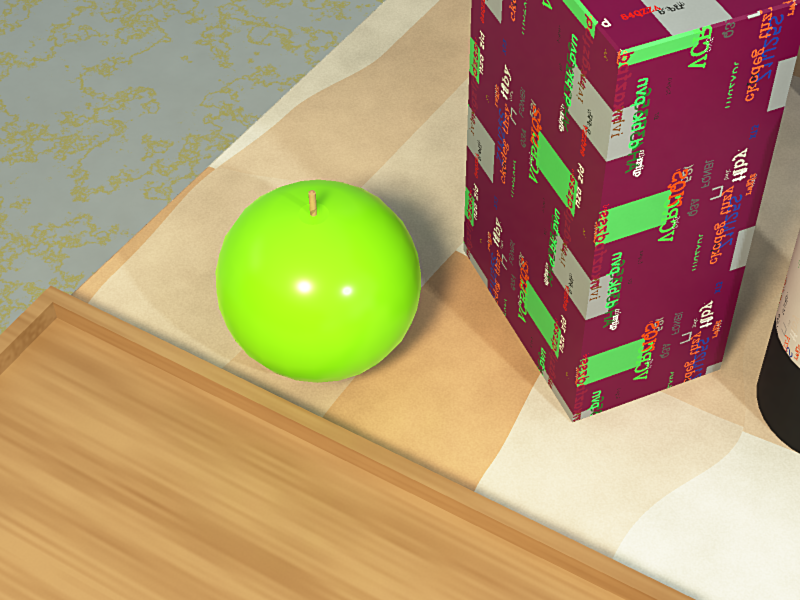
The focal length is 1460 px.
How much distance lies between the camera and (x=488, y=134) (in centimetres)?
51.8

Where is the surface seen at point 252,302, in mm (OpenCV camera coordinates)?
(-51, 1, 501)

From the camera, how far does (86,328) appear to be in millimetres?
553

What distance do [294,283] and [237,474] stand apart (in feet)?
0.237

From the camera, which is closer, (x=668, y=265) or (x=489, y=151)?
(x=668, y=265)

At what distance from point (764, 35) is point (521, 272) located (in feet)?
0.465

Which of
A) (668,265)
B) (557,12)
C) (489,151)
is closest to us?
(557,12)

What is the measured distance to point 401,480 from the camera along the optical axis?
50.3 centimetres

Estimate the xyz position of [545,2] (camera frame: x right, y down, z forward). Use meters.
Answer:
(0.044, -0.089, 0.438)

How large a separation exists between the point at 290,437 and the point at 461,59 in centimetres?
22.5

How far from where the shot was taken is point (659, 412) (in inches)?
20.92

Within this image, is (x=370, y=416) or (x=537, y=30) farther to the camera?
(x=370, y=416)

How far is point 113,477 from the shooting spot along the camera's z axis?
0.511 meters

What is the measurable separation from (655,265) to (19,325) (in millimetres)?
237

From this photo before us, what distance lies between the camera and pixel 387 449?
507mm

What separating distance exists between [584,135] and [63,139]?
4.885 ft

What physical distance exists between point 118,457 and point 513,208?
16.6 cm

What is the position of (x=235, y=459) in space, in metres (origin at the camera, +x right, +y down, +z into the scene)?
(-0.058, 0.056, 0.516)

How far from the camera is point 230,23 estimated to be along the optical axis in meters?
1.995

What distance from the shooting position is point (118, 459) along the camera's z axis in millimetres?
516

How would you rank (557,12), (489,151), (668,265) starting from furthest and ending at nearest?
1. (489,151)
2. (668,265)
3. (557,12)

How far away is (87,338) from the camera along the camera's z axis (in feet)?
1.816
